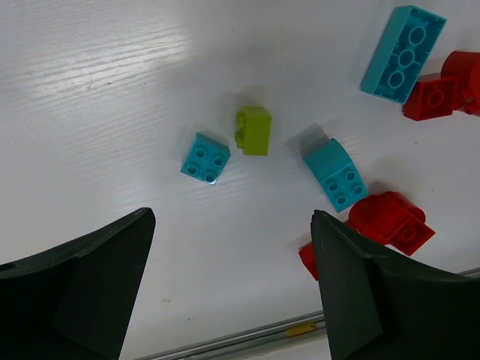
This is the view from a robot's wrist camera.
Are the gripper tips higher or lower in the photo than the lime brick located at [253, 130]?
The gripper tips are lower in the photo.
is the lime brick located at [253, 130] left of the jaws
No.
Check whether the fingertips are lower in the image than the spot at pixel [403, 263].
No.
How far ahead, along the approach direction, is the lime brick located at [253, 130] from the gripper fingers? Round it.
Estimated 0.09 meters.
